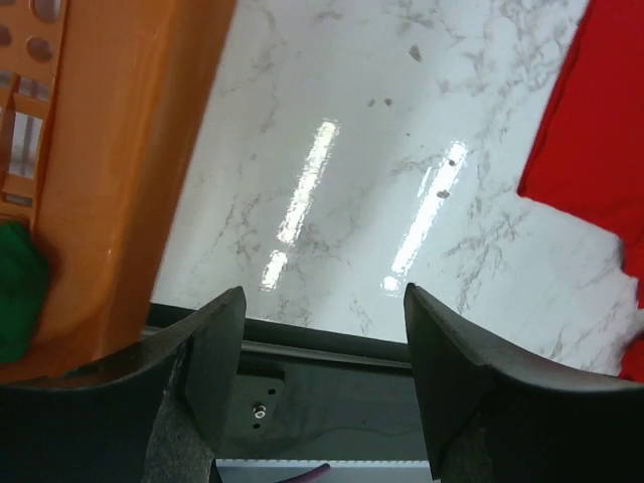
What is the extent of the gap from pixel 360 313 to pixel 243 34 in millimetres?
223

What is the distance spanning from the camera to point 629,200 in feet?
1.168

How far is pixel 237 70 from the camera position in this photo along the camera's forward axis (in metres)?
0.225

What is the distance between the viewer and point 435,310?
0.366ft

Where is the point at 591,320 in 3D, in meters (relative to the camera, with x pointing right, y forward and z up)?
(0.292, 0.431, -0.086)

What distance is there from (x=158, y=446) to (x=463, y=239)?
11.70 inches

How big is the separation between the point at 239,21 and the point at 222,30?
0.035ft

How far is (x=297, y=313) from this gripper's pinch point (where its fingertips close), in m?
0.170

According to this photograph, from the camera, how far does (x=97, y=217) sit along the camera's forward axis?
8.88 inches

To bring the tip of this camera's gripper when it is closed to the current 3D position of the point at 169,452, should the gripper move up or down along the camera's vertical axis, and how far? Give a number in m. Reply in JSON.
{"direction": "down", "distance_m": 0.023}

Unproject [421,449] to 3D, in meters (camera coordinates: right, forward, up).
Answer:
(0.105, 0.438, -0.231)

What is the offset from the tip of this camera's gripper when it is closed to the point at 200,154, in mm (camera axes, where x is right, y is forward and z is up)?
(-76, 91, 73)

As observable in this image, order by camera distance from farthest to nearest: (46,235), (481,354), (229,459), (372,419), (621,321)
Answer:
1. (621,321)
2. (372,419)
3. (229,459)
4. (46,235)
5. (481,354)

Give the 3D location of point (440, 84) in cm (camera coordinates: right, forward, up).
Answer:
(7.5, 26.3, 10.6)

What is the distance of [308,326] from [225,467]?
165 mm

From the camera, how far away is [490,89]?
0.275 m

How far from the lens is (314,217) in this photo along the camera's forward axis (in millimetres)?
281

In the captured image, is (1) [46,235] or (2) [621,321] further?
(2) [621,321]

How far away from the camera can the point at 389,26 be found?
238 mm

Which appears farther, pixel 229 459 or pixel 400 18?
pixel 229 459

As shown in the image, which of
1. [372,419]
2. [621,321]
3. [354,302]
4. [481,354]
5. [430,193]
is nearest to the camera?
[481,354]

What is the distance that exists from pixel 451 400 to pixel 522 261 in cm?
30.8

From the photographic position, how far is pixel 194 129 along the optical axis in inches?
9.16

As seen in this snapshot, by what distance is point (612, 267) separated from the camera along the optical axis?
400 millimetres

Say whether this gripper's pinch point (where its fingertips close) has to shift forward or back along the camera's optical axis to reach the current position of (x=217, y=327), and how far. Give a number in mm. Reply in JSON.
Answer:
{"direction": "back", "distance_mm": 41}

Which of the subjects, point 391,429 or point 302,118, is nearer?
point 302,118
